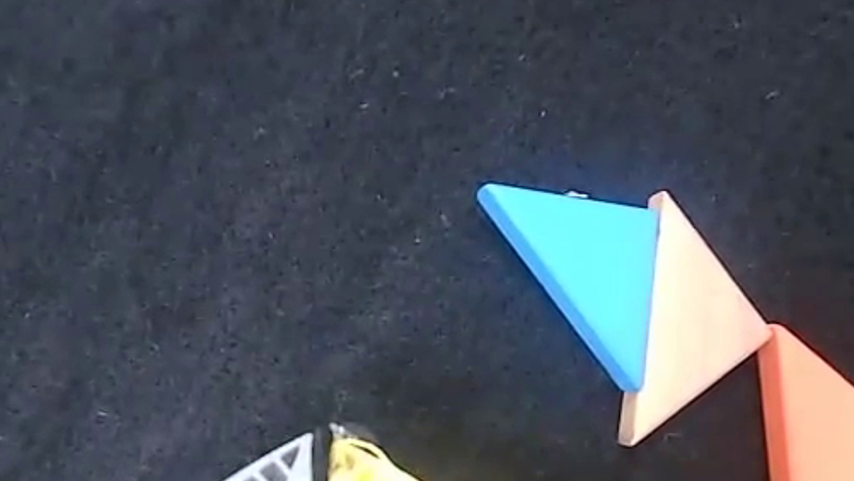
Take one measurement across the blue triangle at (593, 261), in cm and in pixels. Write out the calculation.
Real span ≈ 2.5 cm
Endpoints: (551, 294), (655, 215)
Span in the image = sqrt((655 - 551)^2 + (294 - 215)^2) = 131 px
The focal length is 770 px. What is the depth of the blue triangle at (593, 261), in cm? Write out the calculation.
Distance from the camera = focal length * real span / span in the image = 770 * 2.5 / 131 = 14.7 cm
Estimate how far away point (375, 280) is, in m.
0.154
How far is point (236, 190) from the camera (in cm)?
15.5
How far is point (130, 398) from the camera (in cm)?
14.9
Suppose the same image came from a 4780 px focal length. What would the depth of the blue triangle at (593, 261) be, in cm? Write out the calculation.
Distance from the camera = focal length * real span / span in the image = 4780 * 2.5 / 131 = 91.2 cm
